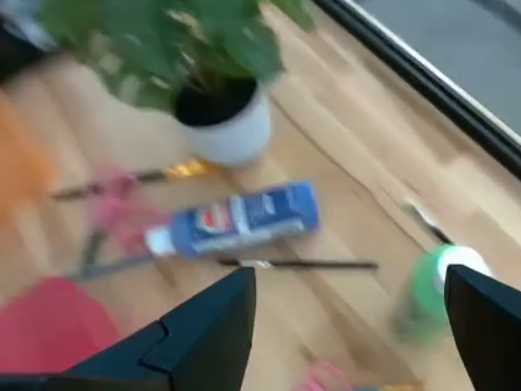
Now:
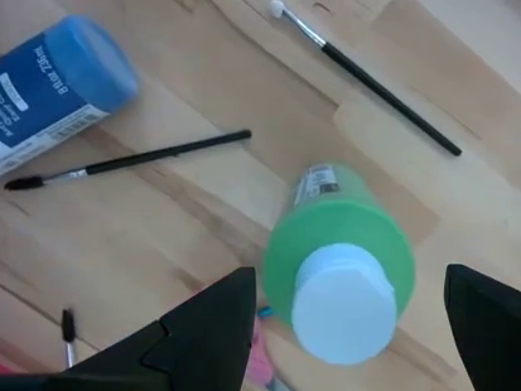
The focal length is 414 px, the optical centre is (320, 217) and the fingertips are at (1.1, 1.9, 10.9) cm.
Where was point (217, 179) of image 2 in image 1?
[350, 291]
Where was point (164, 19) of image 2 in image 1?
[343, 197]
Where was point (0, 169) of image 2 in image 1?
[233, 244]
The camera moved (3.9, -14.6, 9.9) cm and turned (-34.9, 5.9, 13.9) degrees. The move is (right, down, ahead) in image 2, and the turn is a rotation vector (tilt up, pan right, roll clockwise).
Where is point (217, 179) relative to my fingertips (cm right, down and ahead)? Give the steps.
In image 1: (350, 291)
Lens distortion: small
Corrected for the turn = (350, 291) rotated by (34.9, -5.9, -13.9) degrees = (292, 24)
Shift in y = 24 - 179 = -155 px
Pixels from centre = 24 - 217 = -193 px
Depth = (focal length × move down - pixels from centre × move ahead) / shift = (414 × (-14.6) - (-193) × 9.9) / (-155) = (-6044.4 - (-1910.7)) / (-155) = -4133.7 / (-155) = 26.7 cm
Right of the camera = (x - centre x) × depth / focal length = (217 - 320) × 26.7 / 414 = -6.6 cm
Down from the camera = (y - centre y) × depth / focal length = (179 - 217) × 26.7 / 414 = -2.5 cm
From the fingertips = (right, down, depth) - fingertips = (-6.6, -2.5, 26.7) - (1.1, 1.9, 10.9) = (-7.7, -4.4, 15.8) cm
Between the fingers? no
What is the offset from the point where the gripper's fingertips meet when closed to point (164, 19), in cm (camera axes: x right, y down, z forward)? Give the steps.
In image 1: (343, 197)
Lens distortion: small
Corrected for the turn = (343, 197) rotated by (34.9, -5.9, -13.9) degrees = (256, -101)
Shift in y = -101 - 19 = -120 px
Pixels from centre = -101 - 217 = -318 px
Depth = (focal length × move down - pixels from centre × move ahead) / shift = (414 × (-14.6) - (-318) × 9.9) / (-120) = (-6044.4 - (-3148.2)) / (-120) = -2896.2 / (-120) = 24.1 cm
Right of the camera ≈ -9.2 cm
Down from the camera ≈ -11.7 cm
From the fingertips = (right, down, depth) - fingertips = (-9.2, -11.7, 24.1) - (1.1, 1.9, 10.9) = (-10.3, -13.6, 13.2) cm
Between the fingers? no
